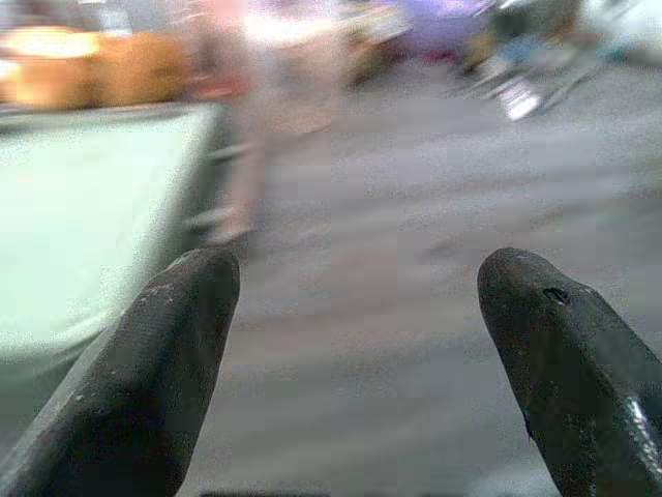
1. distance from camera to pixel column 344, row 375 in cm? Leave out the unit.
15.6
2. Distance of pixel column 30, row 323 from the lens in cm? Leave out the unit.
15.4
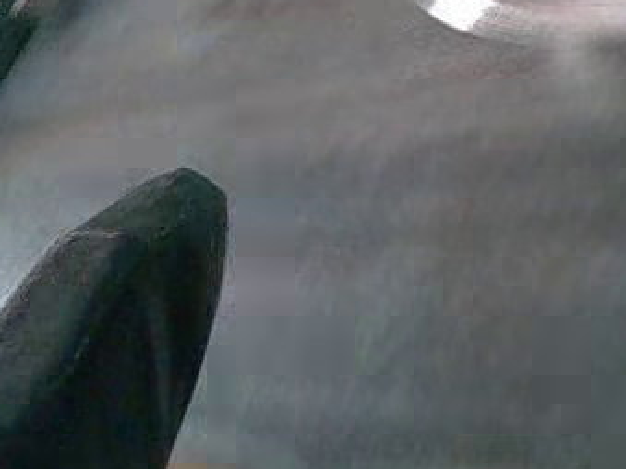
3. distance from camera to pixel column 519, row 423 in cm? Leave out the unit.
10.6
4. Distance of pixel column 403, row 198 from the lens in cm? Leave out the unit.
13.8
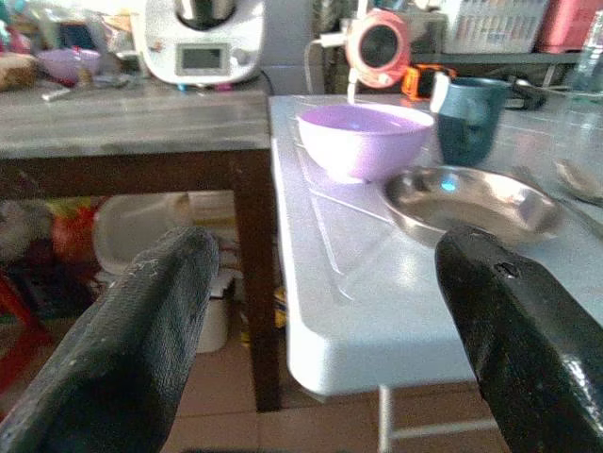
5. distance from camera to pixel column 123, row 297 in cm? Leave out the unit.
6.4
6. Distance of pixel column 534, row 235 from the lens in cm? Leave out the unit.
28.6
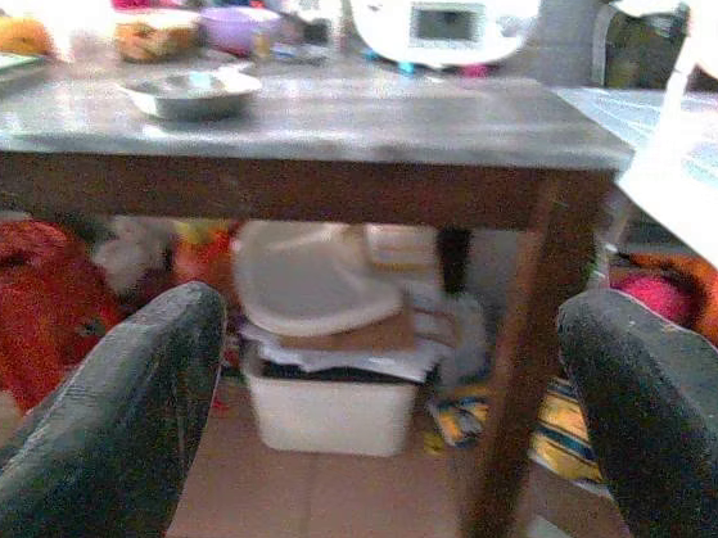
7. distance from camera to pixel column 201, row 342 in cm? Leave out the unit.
8.6
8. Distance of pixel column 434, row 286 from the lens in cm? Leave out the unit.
103.6
